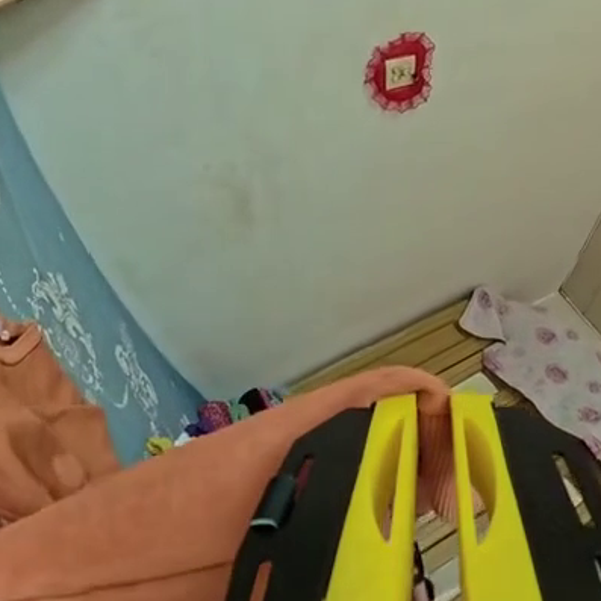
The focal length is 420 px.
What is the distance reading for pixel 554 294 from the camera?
125.05 inches

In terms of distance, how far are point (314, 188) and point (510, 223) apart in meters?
1.323

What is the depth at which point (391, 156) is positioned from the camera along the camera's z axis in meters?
1.694

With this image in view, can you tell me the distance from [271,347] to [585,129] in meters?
2.077

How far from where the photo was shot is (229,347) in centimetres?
209.9

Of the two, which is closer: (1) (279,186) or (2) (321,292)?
(1) (279,186)

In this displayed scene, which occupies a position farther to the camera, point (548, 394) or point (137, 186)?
point (548, 394)

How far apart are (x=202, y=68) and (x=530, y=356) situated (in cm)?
219.3

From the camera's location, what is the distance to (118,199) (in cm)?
136.4

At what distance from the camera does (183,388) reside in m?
1.954

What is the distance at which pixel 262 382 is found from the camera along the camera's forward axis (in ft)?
7.875

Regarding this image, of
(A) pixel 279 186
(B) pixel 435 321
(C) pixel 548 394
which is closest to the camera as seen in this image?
(A) pixel 279 186

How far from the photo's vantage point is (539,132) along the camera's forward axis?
6.105 ft

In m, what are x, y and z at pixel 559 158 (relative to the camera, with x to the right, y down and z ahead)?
(1.352, -0.870, 2.038)

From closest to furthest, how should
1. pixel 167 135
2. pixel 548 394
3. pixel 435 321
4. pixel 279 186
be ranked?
pixel 167 135 < pixel 279 186 < pixel 548 394 < pixel 435 321

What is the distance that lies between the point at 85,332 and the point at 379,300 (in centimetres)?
161.8

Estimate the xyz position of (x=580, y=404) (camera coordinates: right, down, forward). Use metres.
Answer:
(1.549, 0.537, 1.957)

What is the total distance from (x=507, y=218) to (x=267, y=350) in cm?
153.6

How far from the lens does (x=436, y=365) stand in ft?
7.567

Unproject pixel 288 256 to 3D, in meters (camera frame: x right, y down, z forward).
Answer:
(-0.054, -0.188, 1.865)

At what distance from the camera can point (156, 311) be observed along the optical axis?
68.69 inches

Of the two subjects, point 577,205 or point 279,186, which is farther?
point 577,205

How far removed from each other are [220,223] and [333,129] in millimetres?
521
